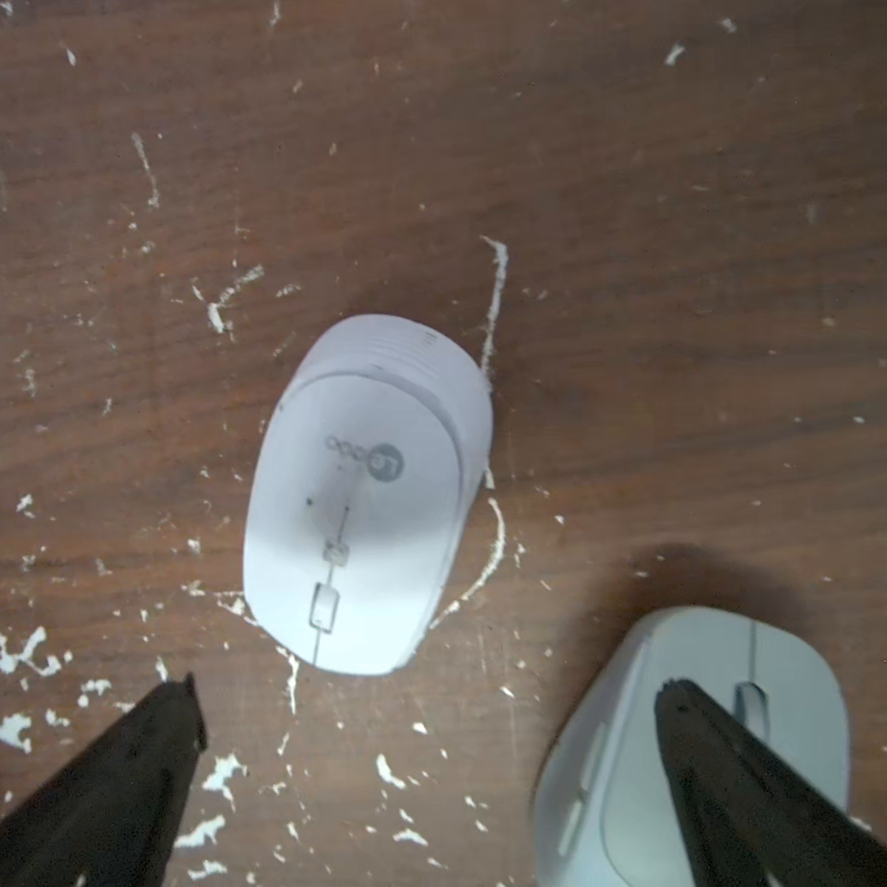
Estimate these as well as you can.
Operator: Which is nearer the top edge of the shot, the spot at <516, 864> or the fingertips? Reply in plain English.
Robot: The fingertips are nearer the top of the shot than the spot at <516, 864>.
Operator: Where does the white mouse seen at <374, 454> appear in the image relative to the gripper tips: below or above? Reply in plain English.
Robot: The white mouse seen at <374, 454> appears above the gripper tips in the image.
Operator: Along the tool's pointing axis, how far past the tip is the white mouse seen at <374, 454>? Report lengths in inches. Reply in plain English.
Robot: The approach-axis offset between the TCP and the white mouse seen at <374, 454> is 1.8 in.
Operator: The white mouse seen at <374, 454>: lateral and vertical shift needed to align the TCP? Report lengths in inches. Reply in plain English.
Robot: Aiming the tool tip at the white mouse seen at <374, 454> without moving forward requires 0.4 in left and 1.1 in up.
